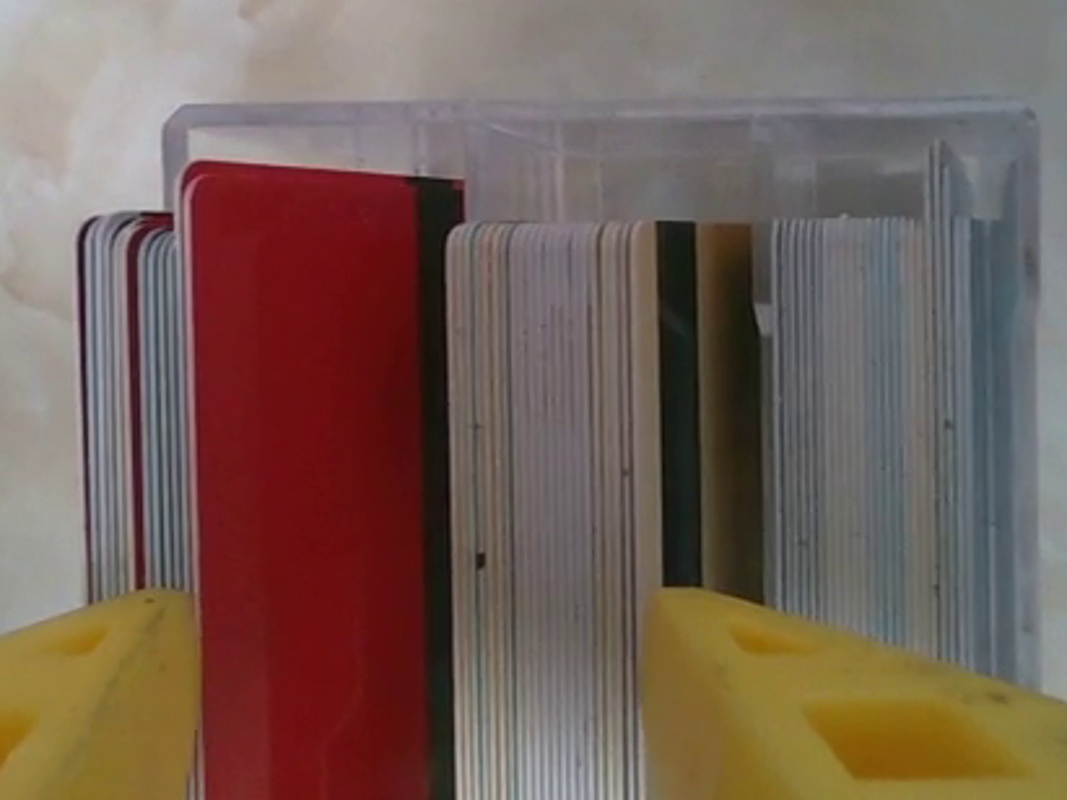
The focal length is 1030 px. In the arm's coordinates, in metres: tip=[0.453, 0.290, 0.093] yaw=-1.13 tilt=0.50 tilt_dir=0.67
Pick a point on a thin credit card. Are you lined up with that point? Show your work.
Thin credit card: pixel (312, 266)
Going straight down, the gripper lands at: (431, 605)
Offset right in the picture ~ -0.010 m
Offset up in the picture ~ 0.035 m
Picture right, in the arm's axes = (cos(yaw), sin(yaw)) = (cos(-1.13), sin(-1.13)) = (0.427, -0.904)
Picture up, in the arm's axes = (-sin(yaw), cos(yaw)) = (0.904, 0.427)
Move = offset right * picture right + offset up * picture up = -0.010 * (0.427, -0.904) + 0.035 * (0.904, 0.427) = (0.027, 0.024) m
Goal = tip + move = (0.453, 0.290) + (0.027, 0.024) = (0.480, 0.314) m
Length of the move = sqrt(0.027**2 + 0.024**2) = 0.036 m
Lined up (within 0.02 m)? 0.036 >= 0.02, so no
